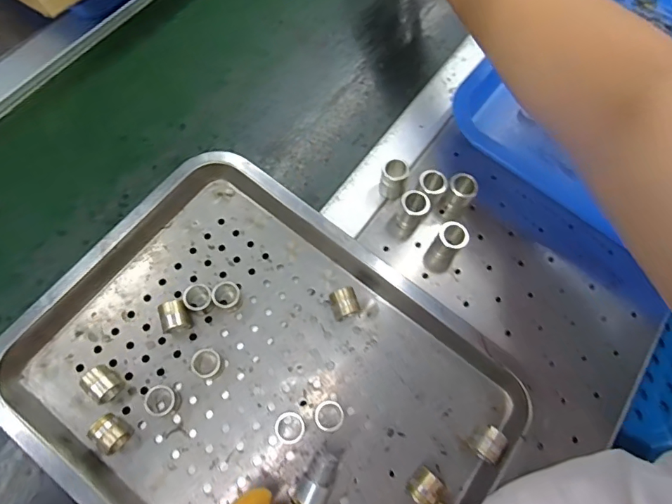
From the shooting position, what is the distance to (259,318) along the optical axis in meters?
0.35

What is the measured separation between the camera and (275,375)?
338 mm

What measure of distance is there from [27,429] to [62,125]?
263 mm

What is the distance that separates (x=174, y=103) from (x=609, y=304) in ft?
1.42

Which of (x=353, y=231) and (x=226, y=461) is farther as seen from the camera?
(x=353, y=231)

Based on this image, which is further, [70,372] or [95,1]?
[95,1]

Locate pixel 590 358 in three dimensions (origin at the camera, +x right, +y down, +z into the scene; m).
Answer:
(0.204, 0.085, 0.362)

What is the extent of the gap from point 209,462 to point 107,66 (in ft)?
1.25

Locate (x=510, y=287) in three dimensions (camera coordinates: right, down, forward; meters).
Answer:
(0.146, 0.030, 0.377)

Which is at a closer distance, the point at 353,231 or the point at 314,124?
the point at 353,231

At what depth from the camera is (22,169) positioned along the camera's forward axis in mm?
392

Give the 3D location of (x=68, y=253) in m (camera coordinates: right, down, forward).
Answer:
(-0.221, 0.001, 0.373)

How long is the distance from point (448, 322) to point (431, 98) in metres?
0.23

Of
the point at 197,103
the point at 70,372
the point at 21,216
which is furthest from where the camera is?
the point at 197,103

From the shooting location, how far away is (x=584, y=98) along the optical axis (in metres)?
0.28

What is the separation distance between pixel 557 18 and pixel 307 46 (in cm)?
25.7

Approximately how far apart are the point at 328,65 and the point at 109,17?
0.23 metres

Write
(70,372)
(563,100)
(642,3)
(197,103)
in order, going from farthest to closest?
1. (642,3)
2. (197,103)
3. (70,372)
4. (563,100)

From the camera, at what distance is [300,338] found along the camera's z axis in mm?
348

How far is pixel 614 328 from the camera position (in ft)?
1.22

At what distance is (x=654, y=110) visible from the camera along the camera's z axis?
24.7 centimetres

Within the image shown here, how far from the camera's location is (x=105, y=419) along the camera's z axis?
306 millimetres

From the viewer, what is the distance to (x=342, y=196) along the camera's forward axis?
0.40 metres
